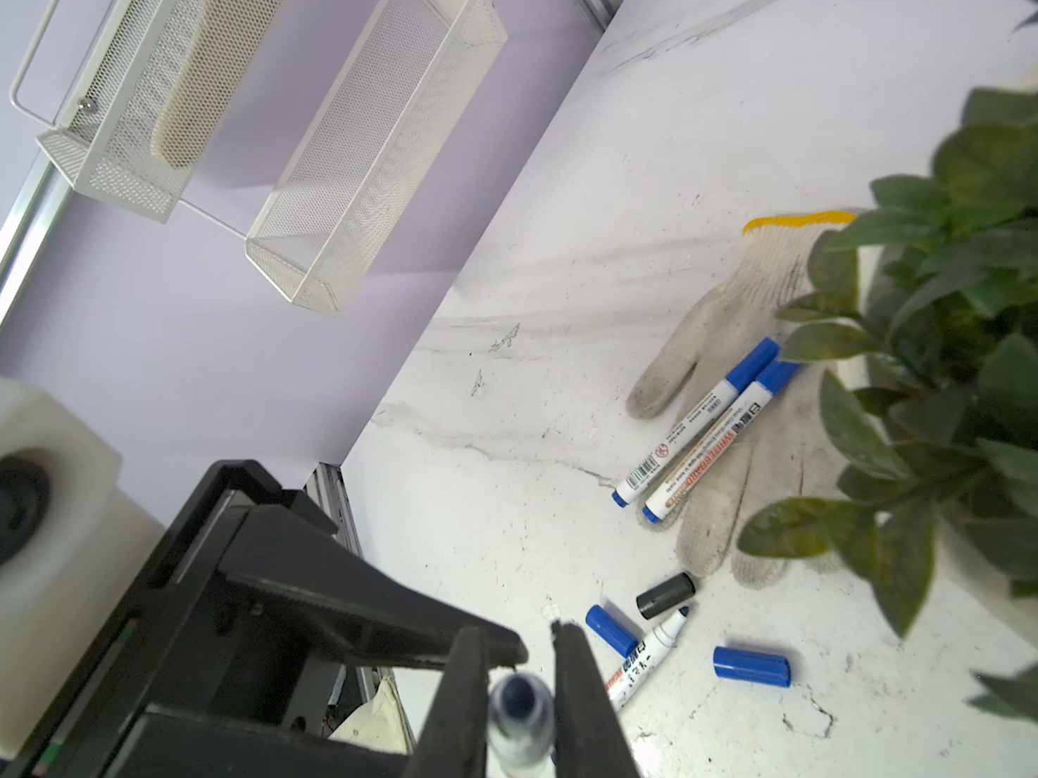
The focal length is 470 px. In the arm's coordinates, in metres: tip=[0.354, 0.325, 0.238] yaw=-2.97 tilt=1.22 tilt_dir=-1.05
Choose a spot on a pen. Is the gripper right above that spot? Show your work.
Pen: at (521, 710)
Spot straight below the gripper: (816, 699)
Error right in the image ~ 0.011 m (measured in the arm's xy plane; from this camera angle, the point appears left of the landing spot)
Error up in the image ~ -0.009 m
Image right, in the arm's axes = (cos(yaw), sin(yaw)) = (cos(-2.97), sin(-2.97)) = (-0.985, -0.171)
Image up, in the arm's axes = (-sin(yaw), cos(yaw)) = (0.171, -0.985)
Move = error right * image right + error up * image up = 0.011 * (-0.985, -0.171) + (-0.009) * (0.171, -0.985) = (-0.012, 0.007) m
Goal = tip + move = (0.354, 0.325) + (-0.012, 0.007) = (0.342, 0.332) m
Distance to move = sqrt((-0.012)**2 + 0.007**2) = 0.014 m
Lined up (within 0.02 m)? 0.014 < 0.02, so yes
